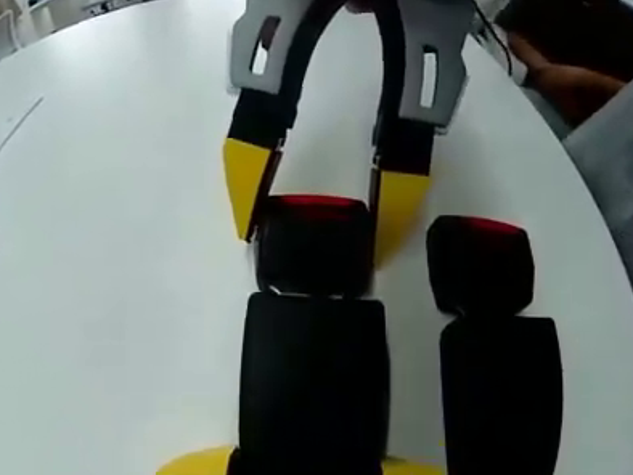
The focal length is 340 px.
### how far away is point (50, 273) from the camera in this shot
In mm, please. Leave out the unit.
155

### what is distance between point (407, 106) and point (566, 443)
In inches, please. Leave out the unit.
7

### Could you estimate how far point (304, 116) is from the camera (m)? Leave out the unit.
0.24

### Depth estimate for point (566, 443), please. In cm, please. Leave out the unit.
12

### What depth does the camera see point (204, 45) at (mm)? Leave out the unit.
322

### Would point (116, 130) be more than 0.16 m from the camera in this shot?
yes

